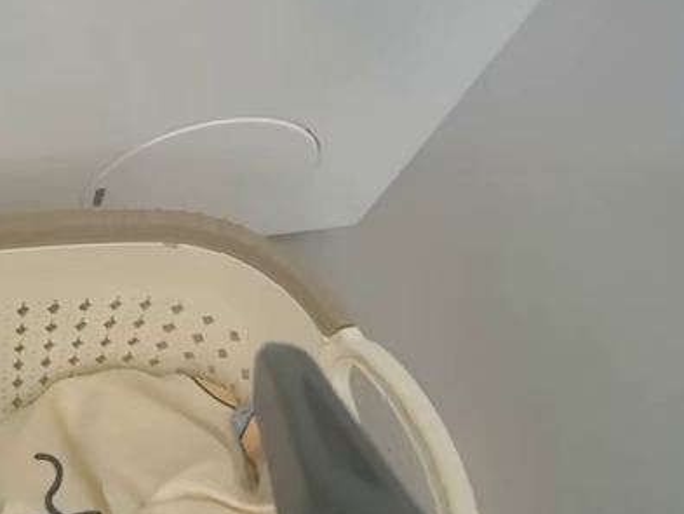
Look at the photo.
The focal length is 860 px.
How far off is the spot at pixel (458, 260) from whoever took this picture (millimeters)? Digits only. 512
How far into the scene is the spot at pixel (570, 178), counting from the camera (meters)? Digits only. 0.577
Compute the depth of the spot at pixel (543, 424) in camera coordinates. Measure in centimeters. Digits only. 47.8
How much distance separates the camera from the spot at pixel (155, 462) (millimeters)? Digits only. 311
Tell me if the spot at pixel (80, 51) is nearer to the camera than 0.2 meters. no
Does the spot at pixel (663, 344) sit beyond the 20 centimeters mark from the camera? yes
